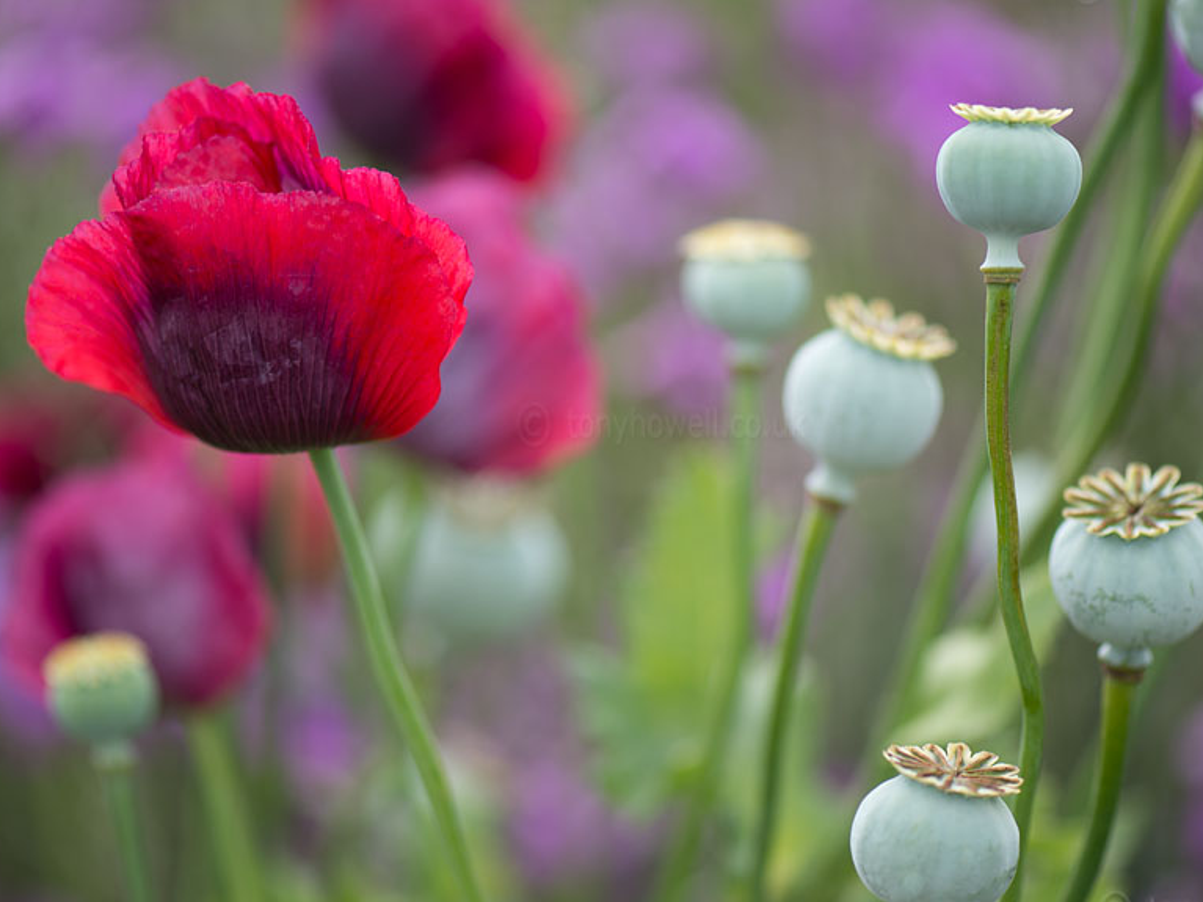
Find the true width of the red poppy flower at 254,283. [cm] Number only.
9.9
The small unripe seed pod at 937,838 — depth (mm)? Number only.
466
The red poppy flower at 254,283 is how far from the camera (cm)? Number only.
51.5
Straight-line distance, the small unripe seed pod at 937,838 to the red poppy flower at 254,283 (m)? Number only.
0.207
